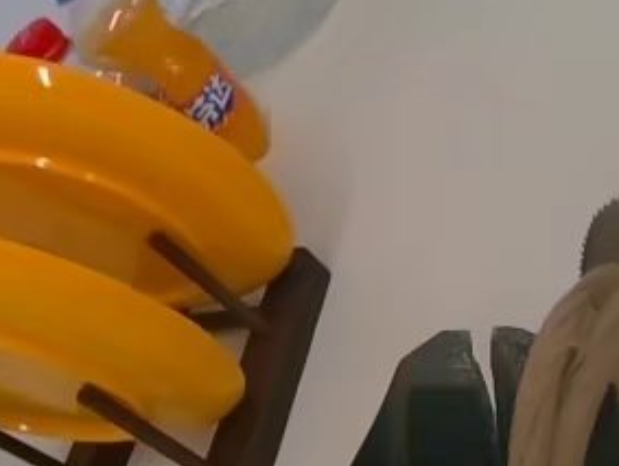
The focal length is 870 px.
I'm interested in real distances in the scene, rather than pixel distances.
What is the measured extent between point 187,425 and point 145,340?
0.08 metres

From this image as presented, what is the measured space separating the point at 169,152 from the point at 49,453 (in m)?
0.21

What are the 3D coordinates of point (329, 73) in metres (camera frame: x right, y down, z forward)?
(0.013, -0.099, 0.546)

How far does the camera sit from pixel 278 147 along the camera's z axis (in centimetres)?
52.6

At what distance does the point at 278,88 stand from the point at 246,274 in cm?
21.2

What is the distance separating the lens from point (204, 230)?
35.5 centimetres

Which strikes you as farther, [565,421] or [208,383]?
[208,383]

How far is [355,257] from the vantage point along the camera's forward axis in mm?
424

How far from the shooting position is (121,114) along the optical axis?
30.9 centimetres

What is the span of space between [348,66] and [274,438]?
0.25m

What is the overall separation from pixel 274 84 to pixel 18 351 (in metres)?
0.32

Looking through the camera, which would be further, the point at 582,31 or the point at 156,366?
the point at 582,31

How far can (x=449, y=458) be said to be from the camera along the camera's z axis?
6.4 cm

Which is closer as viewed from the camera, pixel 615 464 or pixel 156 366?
pixel 615 464

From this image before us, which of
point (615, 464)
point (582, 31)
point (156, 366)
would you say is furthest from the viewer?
point (582, 31)

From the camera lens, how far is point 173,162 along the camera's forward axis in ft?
1.06

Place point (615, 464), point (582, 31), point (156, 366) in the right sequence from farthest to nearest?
point (582, 31), point (156, 366), point (615, 464)

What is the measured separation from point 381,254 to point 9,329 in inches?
7.21

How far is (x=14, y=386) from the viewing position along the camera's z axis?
344mm

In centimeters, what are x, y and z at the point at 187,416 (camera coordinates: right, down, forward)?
(-4.9, 7.4, 35.2)

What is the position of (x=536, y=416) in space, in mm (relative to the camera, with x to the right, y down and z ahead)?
(18, 14, 65)

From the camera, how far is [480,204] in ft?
1.29

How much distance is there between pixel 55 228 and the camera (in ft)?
1.18
